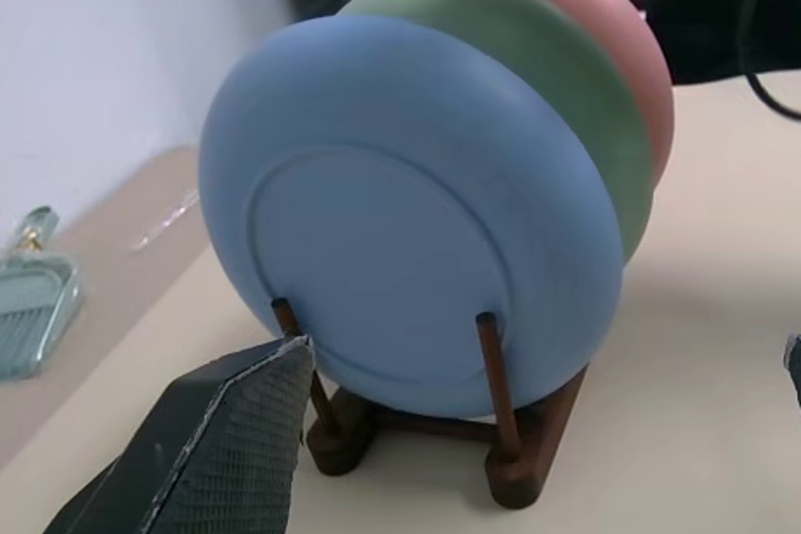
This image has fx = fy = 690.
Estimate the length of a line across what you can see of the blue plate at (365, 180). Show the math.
Physical size: about 17.5 cm
Opposite edges: (231, 73), (588, 359)
Size in the image = sqrt((588 - 231)^2 + (359 - 73)^2) = 457 px
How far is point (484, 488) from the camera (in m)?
0.306
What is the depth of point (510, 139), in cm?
22.0
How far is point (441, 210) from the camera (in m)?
0.239
